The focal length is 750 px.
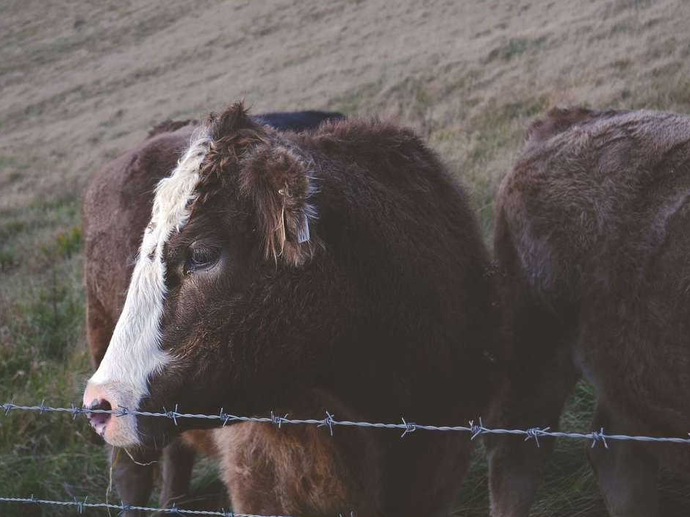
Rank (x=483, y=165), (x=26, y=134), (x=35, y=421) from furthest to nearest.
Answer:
1. (x=26, y=134)
2. (x=483, y=165)
3. (x=35, y=421)

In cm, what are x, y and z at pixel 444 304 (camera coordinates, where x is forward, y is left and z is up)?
(327, -44, -20)

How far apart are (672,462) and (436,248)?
1.54 m

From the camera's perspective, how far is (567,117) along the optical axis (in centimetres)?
442

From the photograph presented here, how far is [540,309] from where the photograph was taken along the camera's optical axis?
3.97 metres

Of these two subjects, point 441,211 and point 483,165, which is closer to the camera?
point 441,211

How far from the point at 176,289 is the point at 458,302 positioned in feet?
4.18

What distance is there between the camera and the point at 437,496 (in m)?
3.48

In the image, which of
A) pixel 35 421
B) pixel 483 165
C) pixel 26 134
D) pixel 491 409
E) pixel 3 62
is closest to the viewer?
pixel 491 409

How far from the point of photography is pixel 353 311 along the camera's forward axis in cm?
301

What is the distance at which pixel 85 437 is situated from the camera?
527 cm

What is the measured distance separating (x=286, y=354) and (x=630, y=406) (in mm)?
1795

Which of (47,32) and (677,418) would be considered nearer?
(677,418)

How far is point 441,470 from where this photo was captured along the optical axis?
340 cm

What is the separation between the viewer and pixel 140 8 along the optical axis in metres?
41.0

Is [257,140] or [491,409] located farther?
[491,409]

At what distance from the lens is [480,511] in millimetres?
4414

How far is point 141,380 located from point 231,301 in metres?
0.44

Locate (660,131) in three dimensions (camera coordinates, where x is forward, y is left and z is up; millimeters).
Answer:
(3833, -1617, 650)

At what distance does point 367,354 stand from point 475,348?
63cm

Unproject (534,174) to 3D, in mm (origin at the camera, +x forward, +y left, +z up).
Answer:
(4089, -1037, 460)

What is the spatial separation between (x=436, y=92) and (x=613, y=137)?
13.1 meters

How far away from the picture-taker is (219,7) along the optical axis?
1444 inches
